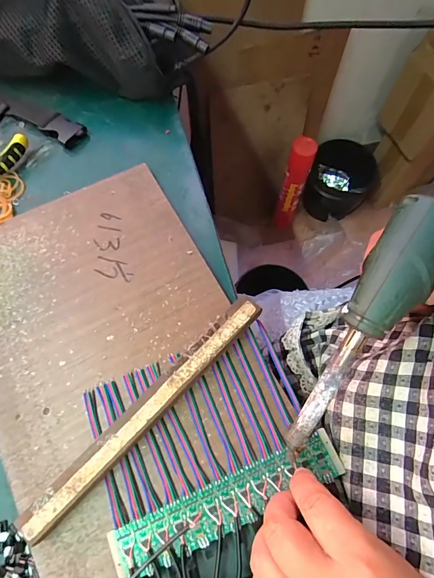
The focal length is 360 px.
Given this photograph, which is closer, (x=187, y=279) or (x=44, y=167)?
(x=187, y=279)

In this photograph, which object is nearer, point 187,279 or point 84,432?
point 84,432

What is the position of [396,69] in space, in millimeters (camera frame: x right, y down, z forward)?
(483, -589, 991)

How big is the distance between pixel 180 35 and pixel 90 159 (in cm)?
14.4

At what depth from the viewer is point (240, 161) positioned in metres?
1.04

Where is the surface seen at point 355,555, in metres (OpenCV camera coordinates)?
(0.070, 0.136, 0.177)

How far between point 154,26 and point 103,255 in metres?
0.22

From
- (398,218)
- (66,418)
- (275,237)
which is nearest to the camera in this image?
(398,218)

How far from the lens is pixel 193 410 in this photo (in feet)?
0.87

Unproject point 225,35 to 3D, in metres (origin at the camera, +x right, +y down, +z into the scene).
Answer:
(0.008, -0.256, 0.375)

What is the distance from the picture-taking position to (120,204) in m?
0.34

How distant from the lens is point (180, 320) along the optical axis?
29.5 cm

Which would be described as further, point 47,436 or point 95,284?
point 95,284

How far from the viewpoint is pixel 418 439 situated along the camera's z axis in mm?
234

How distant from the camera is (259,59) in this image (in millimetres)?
859

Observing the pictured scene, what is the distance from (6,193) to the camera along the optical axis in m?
0.35

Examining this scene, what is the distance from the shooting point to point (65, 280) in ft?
1.01

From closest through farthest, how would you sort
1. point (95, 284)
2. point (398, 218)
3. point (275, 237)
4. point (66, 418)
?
point (398, 218) → point (66, 418) → point (95, 284) → point (275, 237)

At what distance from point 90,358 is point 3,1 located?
34.9 centimetres

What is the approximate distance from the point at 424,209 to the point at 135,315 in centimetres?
21.6

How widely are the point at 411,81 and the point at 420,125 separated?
10.9 centimetres

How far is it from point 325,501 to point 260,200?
103.3 cm

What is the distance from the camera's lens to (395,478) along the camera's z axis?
241 mm
